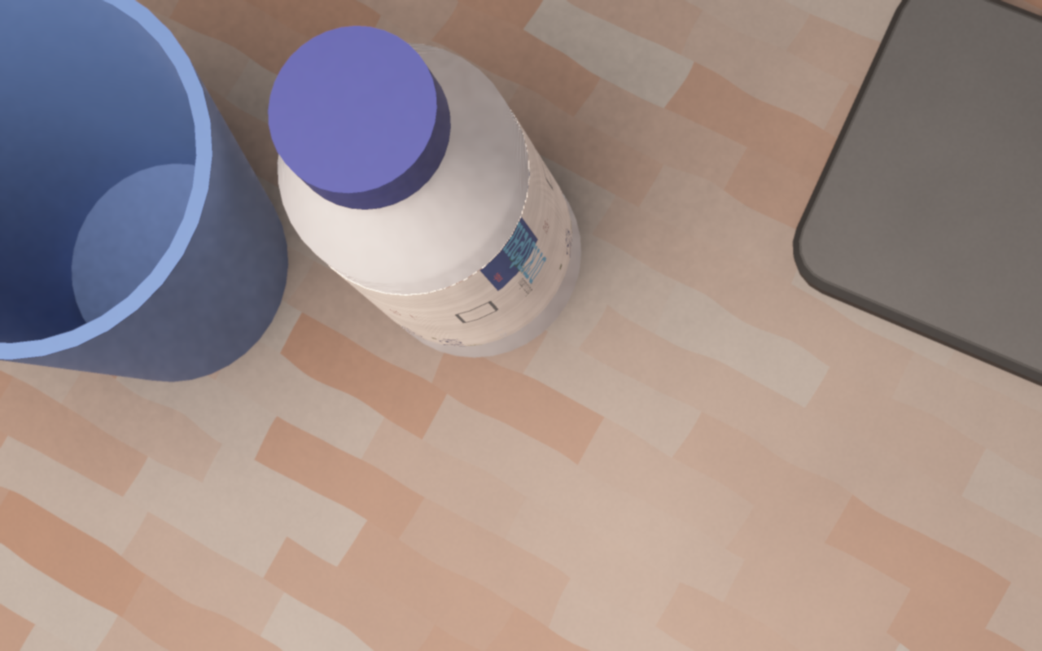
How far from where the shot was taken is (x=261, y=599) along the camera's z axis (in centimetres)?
53.2

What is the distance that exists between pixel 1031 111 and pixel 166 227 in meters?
0.193

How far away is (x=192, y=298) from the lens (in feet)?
1.541

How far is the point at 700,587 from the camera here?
0.517m

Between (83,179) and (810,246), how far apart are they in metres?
0.162

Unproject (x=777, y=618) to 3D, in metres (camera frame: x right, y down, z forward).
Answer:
(0.054, 0.062, 0.513)

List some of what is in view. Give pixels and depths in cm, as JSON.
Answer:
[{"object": "bottle", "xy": [422, 190], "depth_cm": 43.2}]

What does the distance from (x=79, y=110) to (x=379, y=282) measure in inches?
3.90

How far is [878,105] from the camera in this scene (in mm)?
521

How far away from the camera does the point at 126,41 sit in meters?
0.476

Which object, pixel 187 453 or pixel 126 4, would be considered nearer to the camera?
pixel 126 4

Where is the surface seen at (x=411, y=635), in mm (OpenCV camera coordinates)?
(-24, 67, 525)

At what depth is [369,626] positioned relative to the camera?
20.75 inches

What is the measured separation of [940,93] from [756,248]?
0.052m

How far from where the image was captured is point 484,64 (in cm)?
54.6

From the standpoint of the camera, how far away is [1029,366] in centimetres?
50.6

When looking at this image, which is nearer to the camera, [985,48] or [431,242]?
[431,242]

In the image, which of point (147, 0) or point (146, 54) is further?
point (147, 0)
